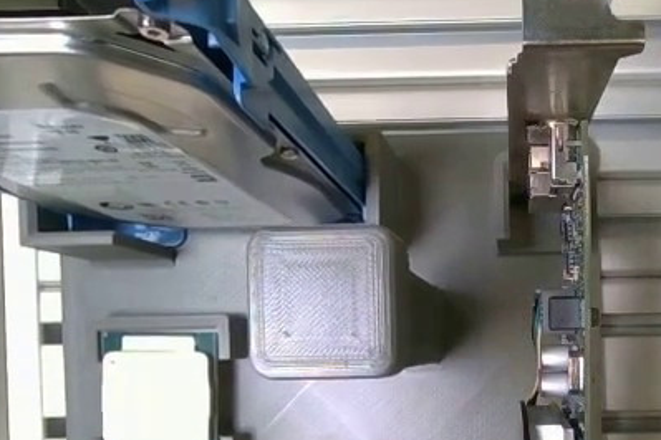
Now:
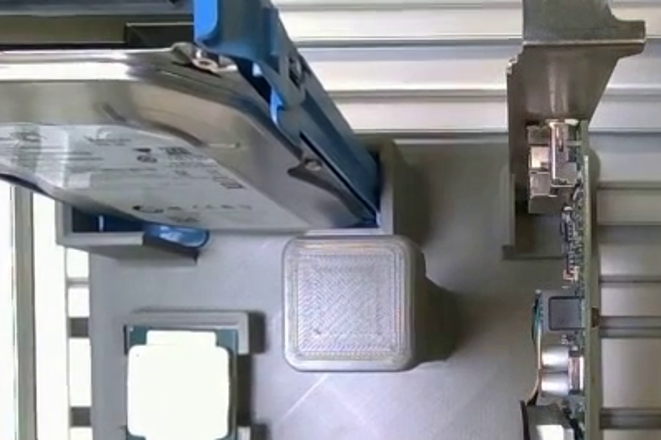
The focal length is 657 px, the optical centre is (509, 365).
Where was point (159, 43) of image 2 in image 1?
[101, 10]
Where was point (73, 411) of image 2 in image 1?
[47, 421]
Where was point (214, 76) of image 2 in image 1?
[166, 49]
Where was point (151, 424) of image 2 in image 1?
[128, 435]
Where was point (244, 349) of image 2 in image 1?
[225, 354]
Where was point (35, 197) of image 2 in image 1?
[3, 198]
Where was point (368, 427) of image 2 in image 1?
[358, 435]
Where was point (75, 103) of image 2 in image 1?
[13, 82]
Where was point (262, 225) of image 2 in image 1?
[242, 222]
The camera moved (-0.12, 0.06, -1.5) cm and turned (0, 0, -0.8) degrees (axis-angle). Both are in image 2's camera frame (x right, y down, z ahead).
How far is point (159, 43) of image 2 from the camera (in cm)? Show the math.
Match in image 1: (101, 10)
Lens distortion: small
Corrected for the turn = (101, 10) rotated by (0, 0, 0.8) degrees = (106, 4)
Parallax in x = 106 - 159 = -53 px
Pixels from centre = 106 - 509 = -403 px
Depth = (focal length * move right - pixels from centre * move ahead) / parallax = (657 * (-0.12) - (-403) * (-1.5)) / (-53) = (-78.84 - 604.5) / (-53) = -683.34 / (-53) = 12.9 cm
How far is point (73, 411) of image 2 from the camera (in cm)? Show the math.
Match in image 1: (47, 421)
Lens distortion: too large to triangulate
Estimated depth ~ 28.5 cm
